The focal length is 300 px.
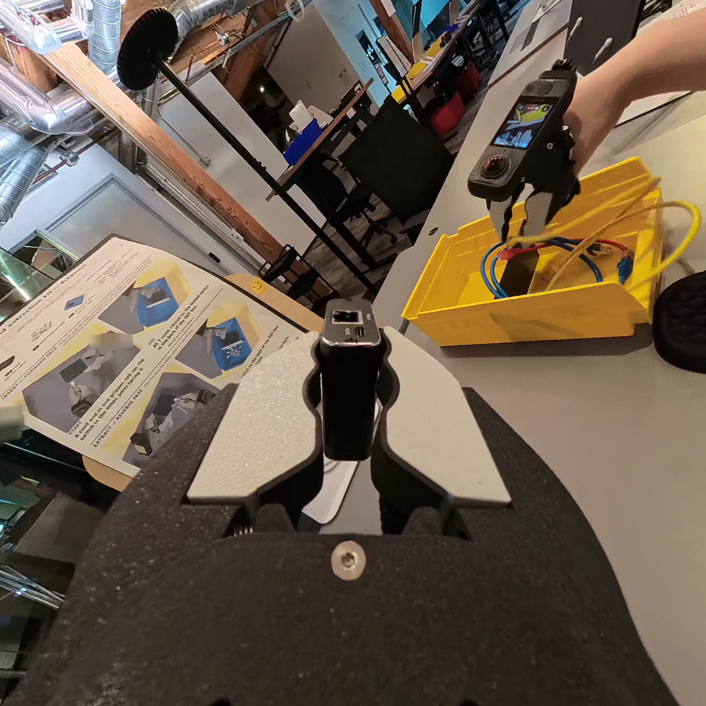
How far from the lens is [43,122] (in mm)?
2200

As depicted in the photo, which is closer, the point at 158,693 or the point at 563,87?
the point at 158,693

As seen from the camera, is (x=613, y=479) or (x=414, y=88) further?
(x=414, y=88)

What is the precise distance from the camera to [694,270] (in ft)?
1.108

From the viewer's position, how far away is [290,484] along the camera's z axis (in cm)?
6.7

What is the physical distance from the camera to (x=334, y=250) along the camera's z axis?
2.127 meters

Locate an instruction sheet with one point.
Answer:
(114,343)

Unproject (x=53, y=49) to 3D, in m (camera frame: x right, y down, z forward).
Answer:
(-1.968, -1.992, 1.944)

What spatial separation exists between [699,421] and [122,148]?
4894 mm

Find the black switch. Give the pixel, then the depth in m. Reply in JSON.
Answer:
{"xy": [348, 397], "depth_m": 0.122}

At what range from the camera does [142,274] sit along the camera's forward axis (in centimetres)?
44.2

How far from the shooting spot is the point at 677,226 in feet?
1.254

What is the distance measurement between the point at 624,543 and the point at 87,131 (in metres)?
3.959

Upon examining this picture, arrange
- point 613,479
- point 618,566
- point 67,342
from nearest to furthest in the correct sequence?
point 618,566
point 613,479
point 67,342

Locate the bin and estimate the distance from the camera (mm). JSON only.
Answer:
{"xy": [516, 313], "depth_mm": 378}

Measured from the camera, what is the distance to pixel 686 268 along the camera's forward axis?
344 millimetres

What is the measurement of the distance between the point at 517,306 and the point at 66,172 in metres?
4.530

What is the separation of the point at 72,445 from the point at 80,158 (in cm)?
436.1

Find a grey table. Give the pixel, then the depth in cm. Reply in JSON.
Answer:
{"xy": [554, 439], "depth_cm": 33.1}

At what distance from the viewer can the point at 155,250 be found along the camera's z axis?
18.35 inches

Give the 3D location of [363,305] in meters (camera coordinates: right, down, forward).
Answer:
(0.005, -0.022, 0.135)
